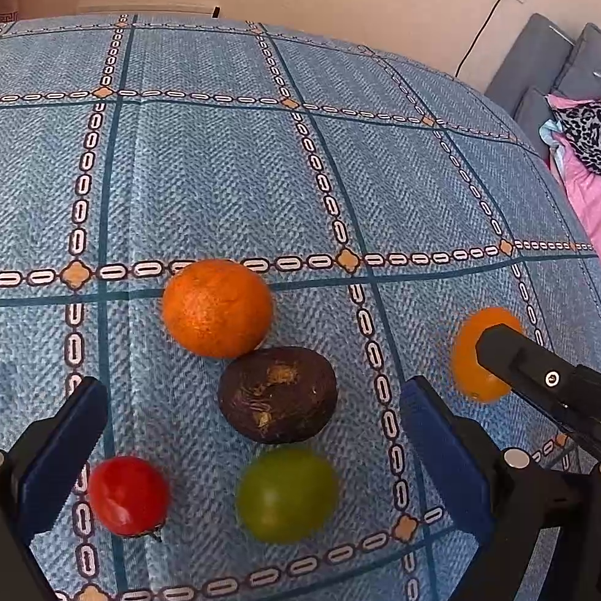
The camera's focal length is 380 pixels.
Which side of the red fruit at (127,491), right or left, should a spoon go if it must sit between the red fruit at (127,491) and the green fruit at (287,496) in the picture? right
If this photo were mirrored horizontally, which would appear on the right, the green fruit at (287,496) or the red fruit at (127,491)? the red fruit
